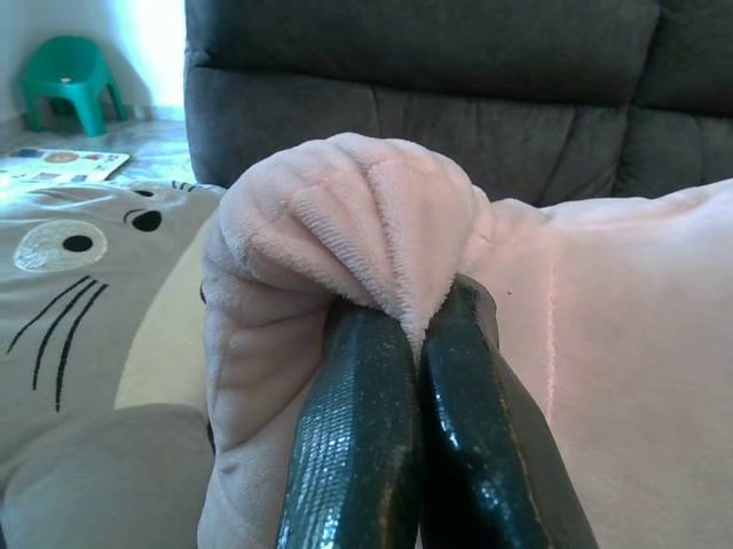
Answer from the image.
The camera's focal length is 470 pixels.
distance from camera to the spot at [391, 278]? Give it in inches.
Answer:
~3.0 inches
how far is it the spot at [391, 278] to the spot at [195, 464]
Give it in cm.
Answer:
~23.9 centimetres
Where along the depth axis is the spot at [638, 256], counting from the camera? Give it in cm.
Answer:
~12.2 centimetres
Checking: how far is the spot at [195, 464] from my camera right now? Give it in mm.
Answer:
~261 millimetres
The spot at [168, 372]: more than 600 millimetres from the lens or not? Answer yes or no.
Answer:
no
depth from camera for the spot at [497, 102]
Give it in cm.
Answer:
~69.4 centimetres
